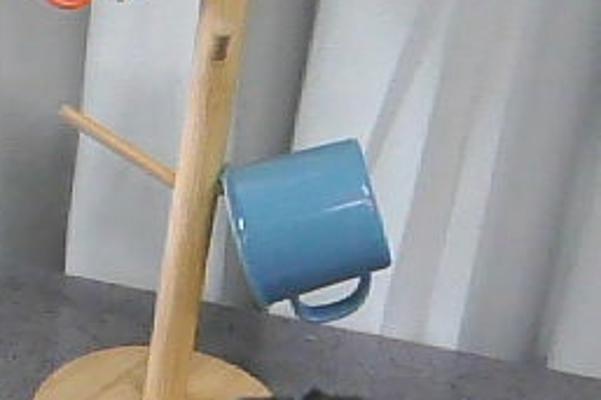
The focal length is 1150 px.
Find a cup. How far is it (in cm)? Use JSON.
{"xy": [305, 211], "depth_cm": 53.4}
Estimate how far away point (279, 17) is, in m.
0.707
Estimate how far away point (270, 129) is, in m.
0.734
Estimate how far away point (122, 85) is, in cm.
70.1
